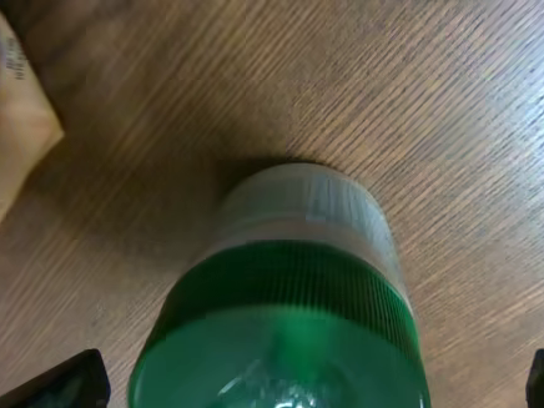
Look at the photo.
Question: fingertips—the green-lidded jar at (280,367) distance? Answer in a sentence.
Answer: The green-lidded jar at (280,367) is located 1.9 cm from the end effector's fingertips.

